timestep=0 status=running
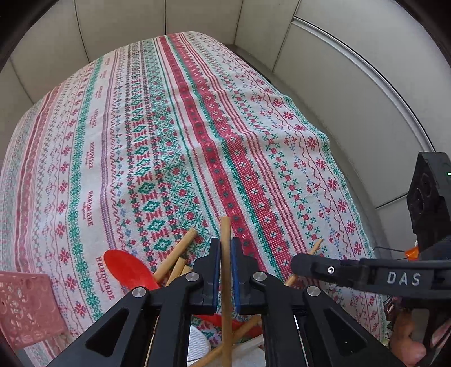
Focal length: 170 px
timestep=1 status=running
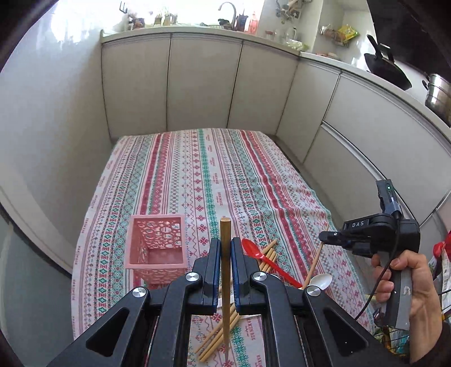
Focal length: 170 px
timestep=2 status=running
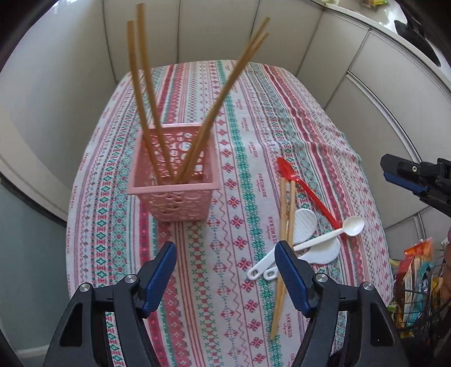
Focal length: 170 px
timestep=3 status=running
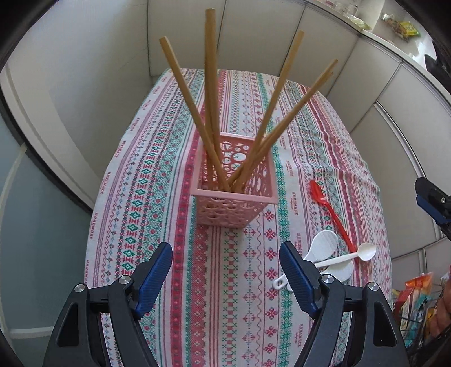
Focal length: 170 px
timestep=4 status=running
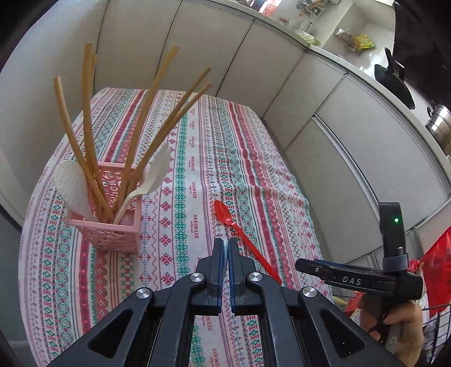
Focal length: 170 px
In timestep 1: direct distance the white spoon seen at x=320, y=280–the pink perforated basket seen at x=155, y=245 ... 31.7 cm.
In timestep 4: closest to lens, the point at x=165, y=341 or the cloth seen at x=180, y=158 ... The point at x=165, y=341.
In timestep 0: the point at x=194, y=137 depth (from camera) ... 17.9 cm.
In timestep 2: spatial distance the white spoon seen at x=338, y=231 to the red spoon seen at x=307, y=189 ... 8.8 cm.
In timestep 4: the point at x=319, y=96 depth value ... 71.8 cm.
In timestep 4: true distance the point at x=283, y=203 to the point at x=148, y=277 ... 31.5 cm.
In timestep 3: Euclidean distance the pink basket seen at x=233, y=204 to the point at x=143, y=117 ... 29.4 cm.
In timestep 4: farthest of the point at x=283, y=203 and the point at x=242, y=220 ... The point at x=283, y=203.
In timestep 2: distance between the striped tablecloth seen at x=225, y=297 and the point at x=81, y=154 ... 70.0 cm.
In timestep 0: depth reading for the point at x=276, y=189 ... 16.7 cm.
